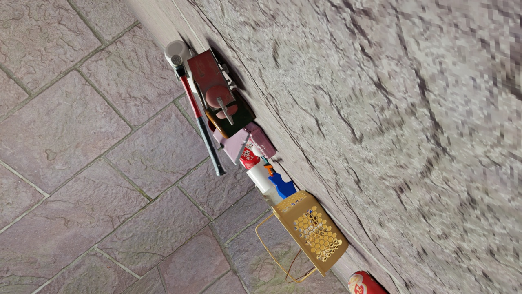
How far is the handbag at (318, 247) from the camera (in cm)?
113.8
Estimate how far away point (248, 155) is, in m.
1.367
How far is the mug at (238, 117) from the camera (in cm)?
81.7
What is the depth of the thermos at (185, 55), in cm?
112.2
